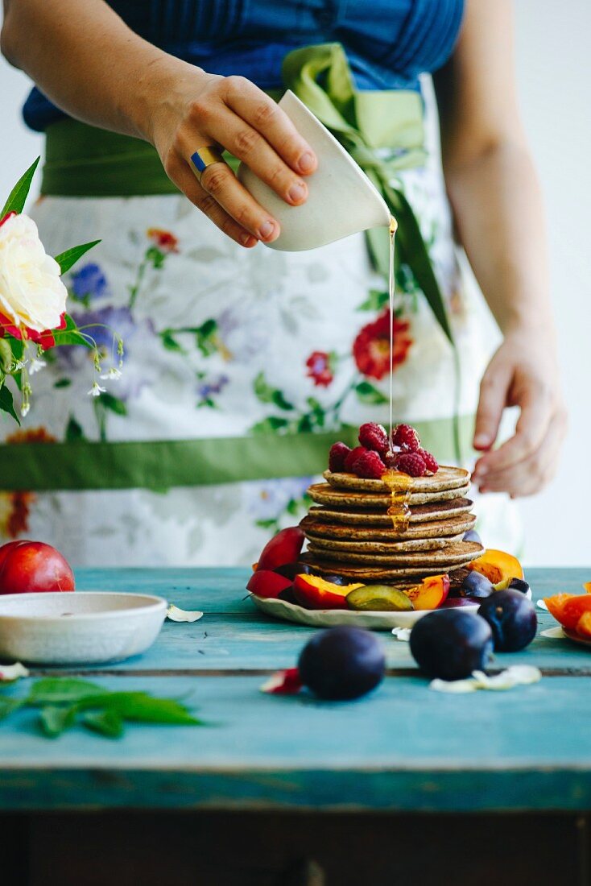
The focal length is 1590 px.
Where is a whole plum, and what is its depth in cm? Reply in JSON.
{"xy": [342, 663], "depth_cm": 85.0}
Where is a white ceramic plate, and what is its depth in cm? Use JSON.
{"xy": [341, 614], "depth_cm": 101.8}
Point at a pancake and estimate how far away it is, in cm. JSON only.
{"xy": [405, 557], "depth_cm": 105.6}
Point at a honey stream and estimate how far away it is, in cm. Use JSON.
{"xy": [395, 476], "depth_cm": 107.8}
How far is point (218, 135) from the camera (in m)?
1.073
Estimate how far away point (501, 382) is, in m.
1.389
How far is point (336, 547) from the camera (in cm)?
107.5
